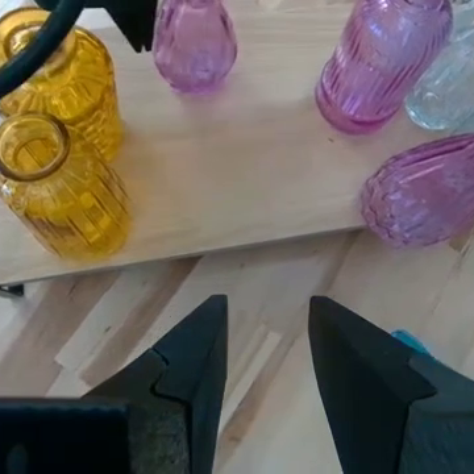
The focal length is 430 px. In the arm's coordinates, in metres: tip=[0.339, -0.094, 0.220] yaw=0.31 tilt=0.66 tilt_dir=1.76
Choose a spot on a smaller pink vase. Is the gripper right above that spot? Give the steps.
Smaller pink vase: pixel (194, 48)
Spot straight below the gripper: (222, 356)
Error right in the image: about -0.027 m
Error up in the image: about 0.194 m
Image right, in the arm's axes = (cos(yaw), sin(yaw)) = (cos(0.31), sin(0.31)) = (0.952, 0.305)
Image up, in the arm's axes = (-sin(yaw), cos(yaw)) = (-0.305, 0.952)
Move = error right * image right + error up * image up = -0.027 * (0.952, 0.305) + 0.194 * (-0.305, 0.952) = (-0.085, 0.176) m
Goal = tip + move = (0.339, -0.094) + (-0.085, 0.176) = (0.254, 0.082) m
Length of the move = sqrt((-0.085)^2 + 0.176^2) = 0.195 m
Lined up (within 0.02 m)? 0.195 >= 0.02, so no
